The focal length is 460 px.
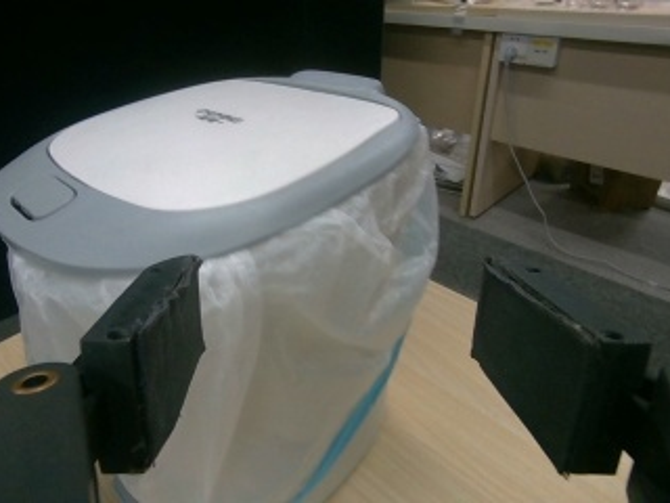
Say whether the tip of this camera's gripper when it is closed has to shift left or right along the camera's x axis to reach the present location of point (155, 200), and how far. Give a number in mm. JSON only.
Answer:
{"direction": "left", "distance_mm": 72}

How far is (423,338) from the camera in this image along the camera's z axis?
449 millimetres

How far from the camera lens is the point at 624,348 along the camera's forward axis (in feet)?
0.221

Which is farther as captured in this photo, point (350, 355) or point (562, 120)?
point (562, 120)

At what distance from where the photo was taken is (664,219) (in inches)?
69.84

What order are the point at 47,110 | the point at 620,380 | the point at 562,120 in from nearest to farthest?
the point at 620,380 < the point at 47,110 < the point at 562,120

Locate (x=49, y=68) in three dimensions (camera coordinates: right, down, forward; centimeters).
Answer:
(-62.2, -40.0, 93.5)

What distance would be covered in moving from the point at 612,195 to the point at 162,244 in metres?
1.989

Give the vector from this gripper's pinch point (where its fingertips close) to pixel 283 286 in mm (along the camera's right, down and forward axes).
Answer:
(-19, 7, 63)

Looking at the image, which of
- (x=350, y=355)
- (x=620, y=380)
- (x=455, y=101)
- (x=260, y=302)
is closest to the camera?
(x=620, y=380)

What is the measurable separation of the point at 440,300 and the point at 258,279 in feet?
1.153

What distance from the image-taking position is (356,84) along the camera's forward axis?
0.282m

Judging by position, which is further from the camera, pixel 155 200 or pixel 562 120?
pixel 562 120

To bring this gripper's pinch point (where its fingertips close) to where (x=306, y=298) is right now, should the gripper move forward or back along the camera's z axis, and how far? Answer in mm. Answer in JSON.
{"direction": "forward", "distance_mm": 71}

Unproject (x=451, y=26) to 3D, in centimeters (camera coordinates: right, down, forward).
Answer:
(36.6, -71.6, 147.5)

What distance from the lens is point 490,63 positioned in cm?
146.7

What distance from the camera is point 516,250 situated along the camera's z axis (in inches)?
64.63

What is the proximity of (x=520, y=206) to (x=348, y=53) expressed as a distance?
3.254 feet

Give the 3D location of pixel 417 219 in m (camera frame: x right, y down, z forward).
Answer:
(0.042, -0.017, 0.239)

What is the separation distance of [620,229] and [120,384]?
1.971m

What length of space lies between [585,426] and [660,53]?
1.464 m

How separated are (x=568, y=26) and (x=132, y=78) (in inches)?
45.22

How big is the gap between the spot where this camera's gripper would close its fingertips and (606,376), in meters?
0.060

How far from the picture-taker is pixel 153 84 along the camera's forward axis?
3.508 feet

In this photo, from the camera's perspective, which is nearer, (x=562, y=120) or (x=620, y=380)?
(x=620, y=380)

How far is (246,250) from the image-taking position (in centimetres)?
16.9

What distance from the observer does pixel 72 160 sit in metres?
0.218
